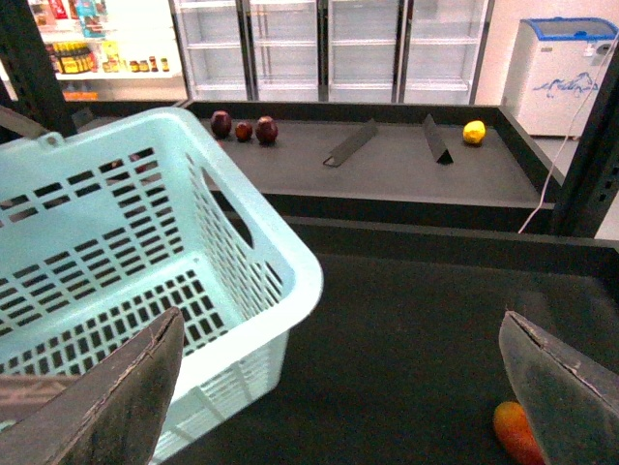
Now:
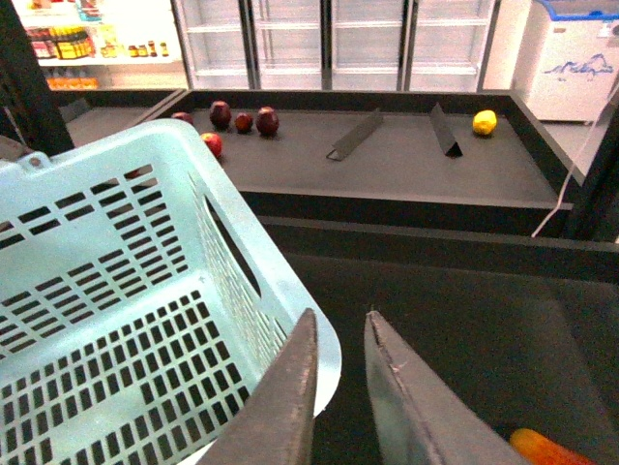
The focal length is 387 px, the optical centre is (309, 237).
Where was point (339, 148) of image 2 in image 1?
[336, 155]
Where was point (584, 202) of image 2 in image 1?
[565, 201]
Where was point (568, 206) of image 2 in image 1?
[550, 206]
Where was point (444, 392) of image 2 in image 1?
on the gripper
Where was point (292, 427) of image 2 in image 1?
on the gripper
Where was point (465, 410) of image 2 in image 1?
on the gripper
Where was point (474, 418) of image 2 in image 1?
on the gripper
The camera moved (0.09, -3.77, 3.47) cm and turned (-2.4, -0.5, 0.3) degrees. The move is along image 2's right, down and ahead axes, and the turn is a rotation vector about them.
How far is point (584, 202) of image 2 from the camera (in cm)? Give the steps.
In image 1: (565, 201)
Lens distortion: small
Corrected for the turn = (565, 201) rotated by (2.4, 0.5, -0.3) degrees = (571, 183)
Parallax in y = 183 - 202 = -19 px
Pixels from centre = 183 - 237 = -54 px
Depth = (focal length · move down - pixels from centre · move ahead) / parallax = (387 · (-3.77) - (-54) · 3.47) / (-19) = (-1458.99 - (-187.38)) / (-19) = -1271.61 / (-19) = 66.9 cm
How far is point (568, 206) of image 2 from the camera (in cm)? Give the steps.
In image 1: (550, 206)
Lens distortion: small
Corrected for the turn = (550, 206) rotated by (2.4, 0.5, -0.3) degrees = (556, 188)
Parallax in y = 188 - 206 = -18 px
Pixels from centre = 188 - 237 = -49 px
Depth = (focal length · move down - pixels from centre · move ahead) / parallax = (387 · (-3.77) - (-49) · 3.47) / (-18) = (-1458.99 - (-170.03)) / (-18) = -1288.96 / (-18) = 71.6 cm
